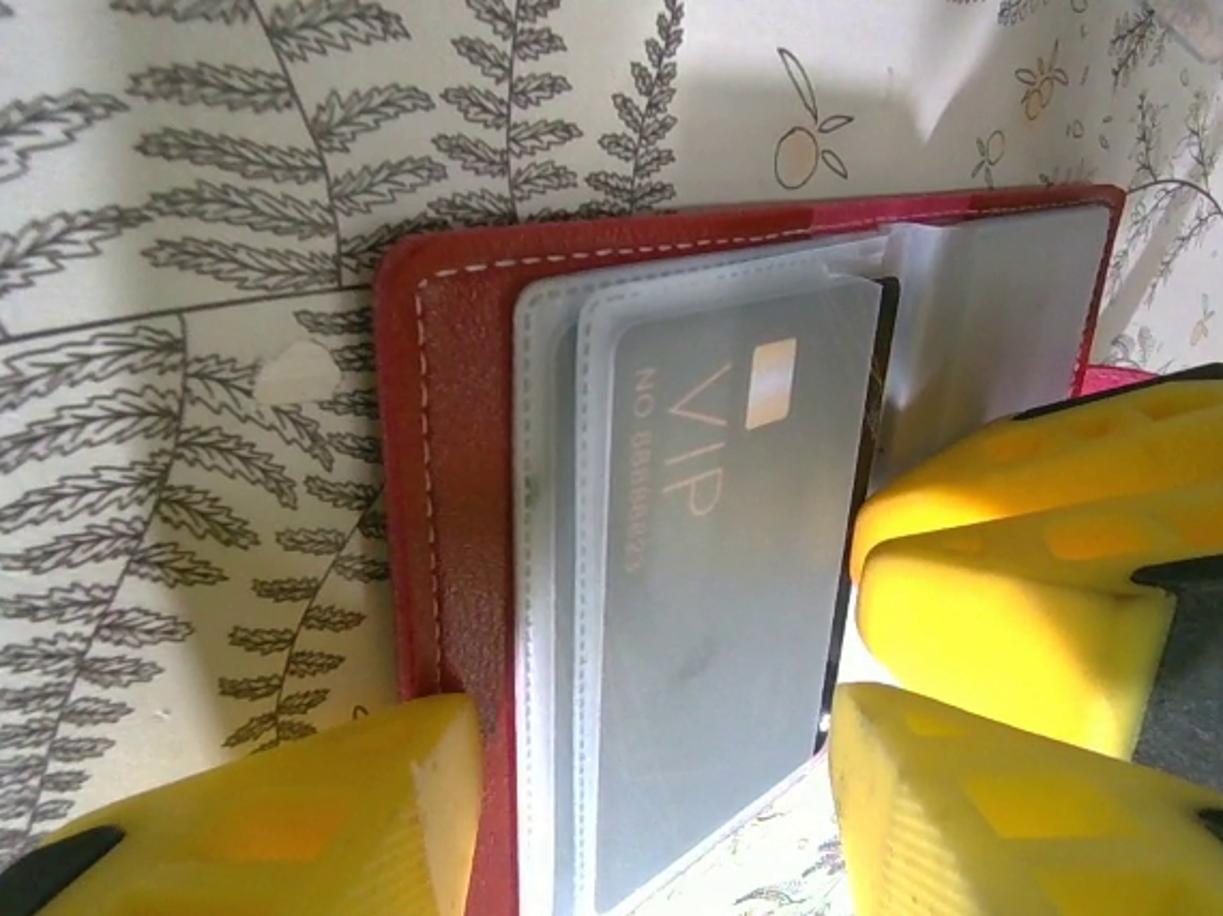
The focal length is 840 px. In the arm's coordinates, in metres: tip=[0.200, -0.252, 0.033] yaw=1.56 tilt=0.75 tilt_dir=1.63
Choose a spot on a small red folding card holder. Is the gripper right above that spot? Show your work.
Small red folding card holder: at (449, 288)
Going straight down, the gripper lands at: (599, 686)
Error right in the picture ≈ -0.013 m
Error up in the picture ≈ 0.050 m
Picture right, in the arm's axes = (cos(yaw), sin(yaw)) = (cos(1.56), sin(1.56)) = (0.011, 1.000)
Picture up, in the arm's axes = (-sin(yaw), cos(yaw)) = (-1.000, 0.011)
Move = error right · picture right + error up · picture up = -0.013 · (0.011, 1.000) + 0.050 · (-1.000, 0.011) = (-0.050, -0.012) m
Goal = tip + move = (0.200, -0.252) + (-0.050, -0.012) = (0.150, -0.264) m
Length of the move = √((-0.050)² + (-0.012)²) = 0.051 m
Lined up (within 0.02 m)? 0.051 ≥ 0.02, so no
